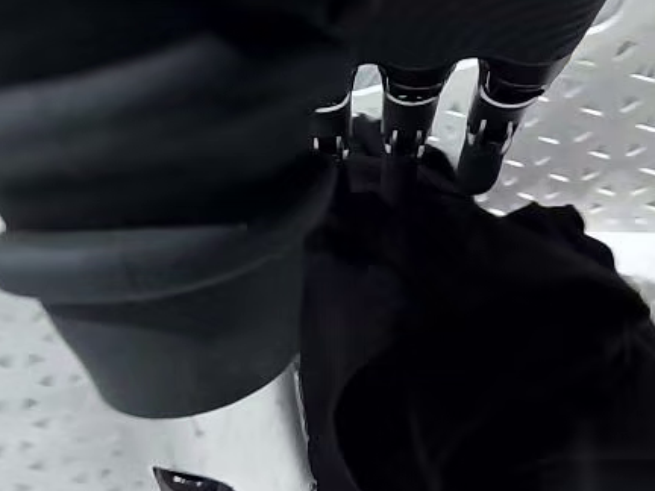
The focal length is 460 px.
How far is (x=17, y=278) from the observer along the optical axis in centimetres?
5.0

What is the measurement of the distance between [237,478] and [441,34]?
0.067 meters

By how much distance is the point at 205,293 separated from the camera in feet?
0.169

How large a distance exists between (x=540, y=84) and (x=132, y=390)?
0.110 meters

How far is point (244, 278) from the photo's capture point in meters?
0.053

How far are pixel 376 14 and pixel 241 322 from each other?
0.137 feet

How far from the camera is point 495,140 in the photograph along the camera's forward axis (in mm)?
145

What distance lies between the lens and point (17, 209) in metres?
0.049

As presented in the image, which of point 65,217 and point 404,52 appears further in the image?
point 404,52

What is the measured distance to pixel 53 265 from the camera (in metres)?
0.048

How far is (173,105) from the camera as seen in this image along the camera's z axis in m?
0.045

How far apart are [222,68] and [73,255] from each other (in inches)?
0.92

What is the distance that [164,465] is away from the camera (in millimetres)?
56

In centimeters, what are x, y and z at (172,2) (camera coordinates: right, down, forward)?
(-1.3, -2.0, 4.2)

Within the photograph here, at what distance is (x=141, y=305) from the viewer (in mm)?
51

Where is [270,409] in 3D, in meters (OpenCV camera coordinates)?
(-0.007, 0.020, 0.055)

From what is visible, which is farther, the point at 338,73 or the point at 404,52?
the point at 404,52

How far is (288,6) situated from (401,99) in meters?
0.107

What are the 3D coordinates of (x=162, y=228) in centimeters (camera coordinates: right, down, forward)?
(-1.7, -0.2, 5.0)
